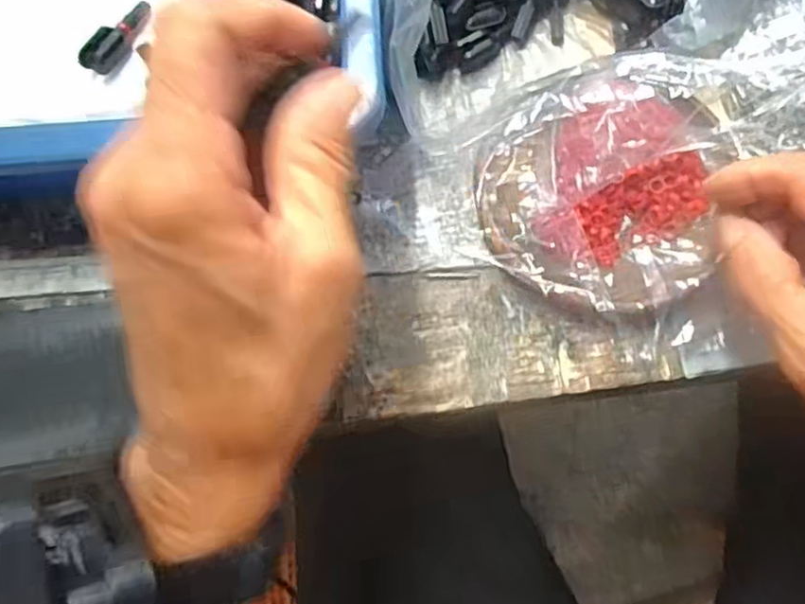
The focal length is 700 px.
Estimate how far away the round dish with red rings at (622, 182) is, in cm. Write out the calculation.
Endpoints: (476, 154), (735, 154)
Actual size ≈ 10.9 cm
Size in pixels = 735 - 476 = 259 px
Depth = focal length × actual size / size in pixels = 700 × 10.9 / 259 = 29.5 cm
